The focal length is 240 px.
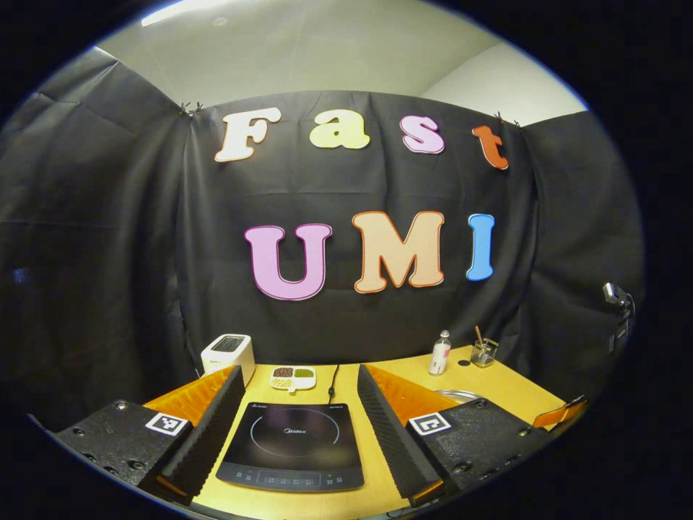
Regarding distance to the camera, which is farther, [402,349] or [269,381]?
[402,349]

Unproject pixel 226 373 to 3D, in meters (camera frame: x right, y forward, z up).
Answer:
(-0.072, 0.114, -0.083)

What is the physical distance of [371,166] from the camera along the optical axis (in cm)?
77.9

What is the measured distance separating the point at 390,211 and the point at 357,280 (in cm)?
29.7

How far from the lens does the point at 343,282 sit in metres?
0.79

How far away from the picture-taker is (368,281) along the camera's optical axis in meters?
0.78

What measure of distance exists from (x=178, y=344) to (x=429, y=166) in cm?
128.4

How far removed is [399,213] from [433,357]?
1.892 ft

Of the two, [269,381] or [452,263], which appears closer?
[269,381]

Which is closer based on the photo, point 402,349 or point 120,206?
point 120,206

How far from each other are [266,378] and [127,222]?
79.0cm

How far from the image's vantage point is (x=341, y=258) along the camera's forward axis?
2.564 feet

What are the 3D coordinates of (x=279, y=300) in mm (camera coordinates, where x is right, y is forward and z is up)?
(-234, 781, -163)

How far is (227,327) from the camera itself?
0.78 m

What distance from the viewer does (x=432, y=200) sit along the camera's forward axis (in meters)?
0.79

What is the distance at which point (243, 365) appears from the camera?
1.973 ft

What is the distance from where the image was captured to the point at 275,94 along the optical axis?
75.6 centimetres
